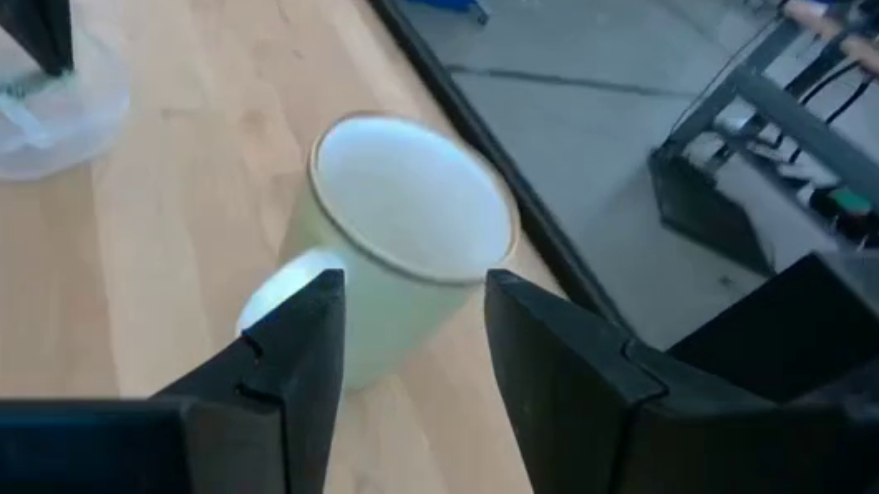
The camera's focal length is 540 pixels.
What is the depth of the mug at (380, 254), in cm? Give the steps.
Actual size ≈ 7.5 cm
Edges: (294, 208), (465, 300)
Size in the image = √((465 - 294)² + (300 - 208)²) = 194 px
Distance = focal length × actual size / size in the image = 540 × 7.5 / 194 = 20.9 cm
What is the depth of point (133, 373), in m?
0.246
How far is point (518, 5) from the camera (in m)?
3.355
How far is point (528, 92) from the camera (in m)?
2.588
